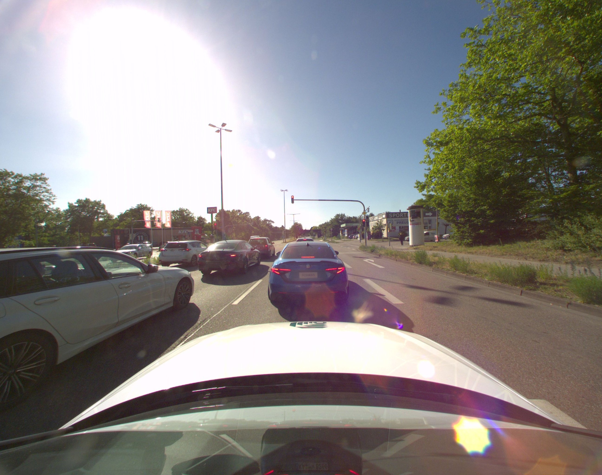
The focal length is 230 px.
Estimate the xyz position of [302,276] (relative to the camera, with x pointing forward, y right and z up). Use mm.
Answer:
(4758, -46, -837)

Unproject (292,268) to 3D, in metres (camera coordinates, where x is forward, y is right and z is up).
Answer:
(4.68, -0.26, -0.67)

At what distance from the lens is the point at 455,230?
16226mm

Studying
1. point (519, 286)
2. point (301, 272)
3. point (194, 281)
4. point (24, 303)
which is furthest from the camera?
point (519, 286)

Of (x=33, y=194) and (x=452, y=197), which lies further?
(x=33, y=194)

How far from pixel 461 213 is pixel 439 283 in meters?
10.8

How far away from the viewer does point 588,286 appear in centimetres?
452

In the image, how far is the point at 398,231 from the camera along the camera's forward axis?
54971mm

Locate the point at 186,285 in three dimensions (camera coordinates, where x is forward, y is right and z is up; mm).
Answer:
(5036, -2657, -1085)

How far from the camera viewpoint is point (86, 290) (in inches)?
112

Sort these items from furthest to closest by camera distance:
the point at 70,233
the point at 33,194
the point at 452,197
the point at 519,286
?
the point at 70,233, the point at 33,194, the point at 452,197, the point at 519,286

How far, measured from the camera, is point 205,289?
6762mm

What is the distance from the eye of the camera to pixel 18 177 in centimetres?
2052

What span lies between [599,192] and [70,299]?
1557 cm

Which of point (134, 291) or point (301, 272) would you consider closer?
point (134, 291)

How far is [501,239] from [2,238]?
38155 millimetres

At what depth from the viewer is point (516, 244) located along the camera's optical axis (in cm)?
1214

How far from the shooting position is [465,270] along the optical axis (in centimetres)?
821

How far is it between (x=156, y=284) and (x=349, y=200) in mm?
22591

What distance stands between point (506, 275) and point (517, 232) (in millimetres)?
9078

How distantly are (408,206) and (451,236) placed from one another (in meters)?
7.30

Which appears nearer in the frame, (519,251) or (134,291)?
(134,291)

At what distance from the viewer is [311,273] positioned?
475cm
